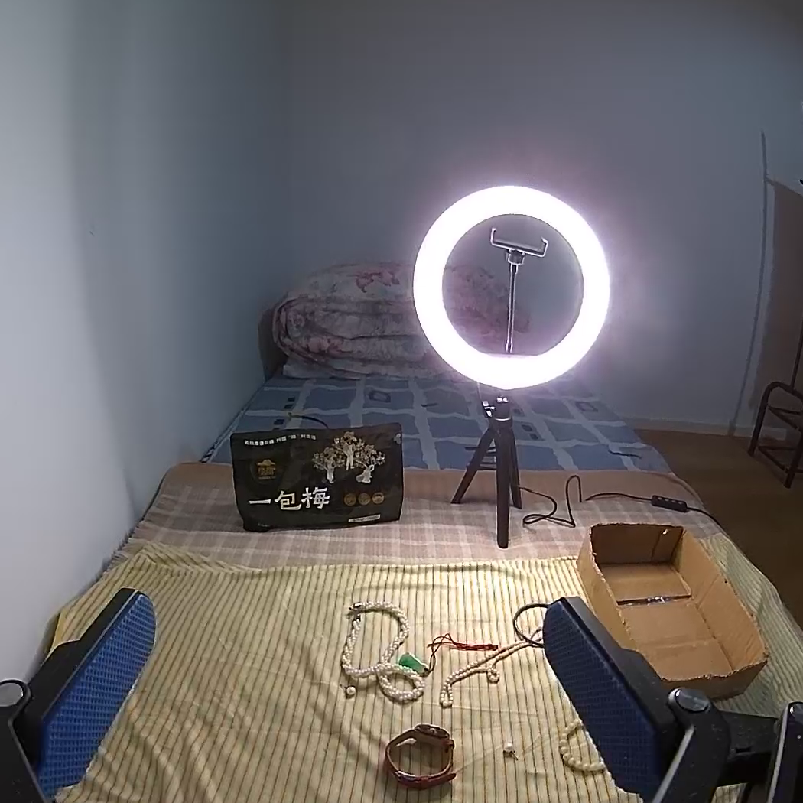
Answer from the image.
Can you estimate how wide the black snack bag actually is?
Somewhere near 5.6 inches.

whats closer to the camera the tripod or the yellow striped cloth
Pretty sure it's the yellow striped cloth.

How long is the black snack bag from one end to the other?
Probably 9.3 inches.

